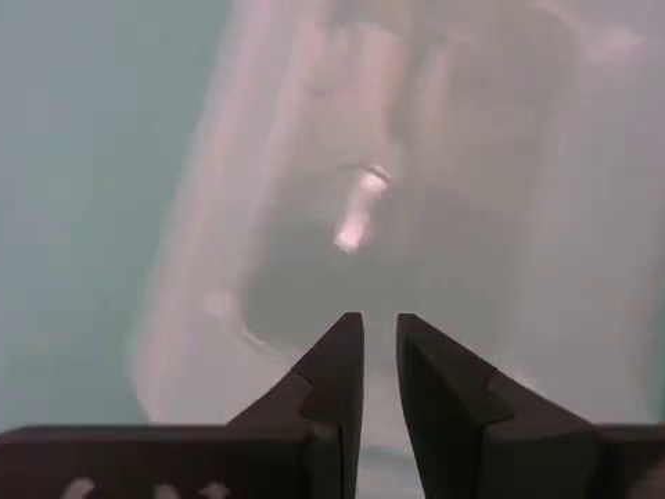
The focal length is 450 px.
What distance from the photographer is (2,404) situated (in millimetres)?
175

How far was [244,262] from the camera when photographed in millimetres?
186

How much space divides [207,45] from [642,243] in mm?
217

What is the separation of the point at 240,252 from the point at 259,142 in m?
0.05

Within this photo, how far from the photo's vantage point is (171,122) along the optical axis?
7.12 inches

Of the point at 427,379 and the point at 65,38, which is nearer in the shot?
the point at 427,379

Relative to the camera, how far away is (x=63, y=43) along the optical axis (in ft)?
0.57

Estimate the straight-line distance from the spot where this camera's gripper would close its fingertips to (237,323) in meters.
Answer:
0.09

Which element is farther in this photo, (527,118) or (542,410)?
(527,118)

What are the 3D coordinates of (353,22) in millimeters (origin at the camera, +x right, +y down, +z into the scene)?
(9, -96, 189)

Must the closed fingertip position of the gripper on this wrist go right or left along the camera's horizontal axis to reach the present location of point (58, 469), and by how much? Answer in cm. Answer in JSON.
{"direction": "left", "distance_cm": 3.4}

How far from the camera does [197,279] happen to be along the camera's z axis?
18.4 cm

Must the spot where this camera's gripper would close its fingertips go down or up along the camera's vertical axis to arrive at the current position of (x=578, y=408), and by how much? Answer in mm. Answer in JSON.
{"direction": "down", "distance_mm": 55}

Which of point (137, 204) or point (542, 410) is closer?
point (542, 410)

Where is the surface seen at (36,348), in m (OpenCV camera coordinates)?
(-0.116, 0.039, 0.176)

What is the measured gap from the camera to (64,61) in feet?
0.57

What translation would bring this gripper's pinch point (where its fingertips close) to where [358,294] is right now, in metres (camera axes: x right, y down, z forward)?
(-0.001, -0.001, 0.084)

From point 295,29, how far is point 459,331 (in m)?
0.15

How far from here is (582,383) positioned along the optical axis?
20.9 cm

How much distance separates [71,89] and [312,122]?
94 millimetres

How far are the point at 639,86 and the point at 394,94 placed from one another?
120 mm

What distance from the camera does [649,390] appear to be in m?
0.21

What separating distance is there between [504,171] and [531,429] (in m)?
0.17

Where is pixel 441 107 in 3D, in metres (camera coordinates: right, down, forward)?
(0.048, -0.062, 0.196)

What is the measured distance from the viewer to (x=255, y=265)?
0.613 ft
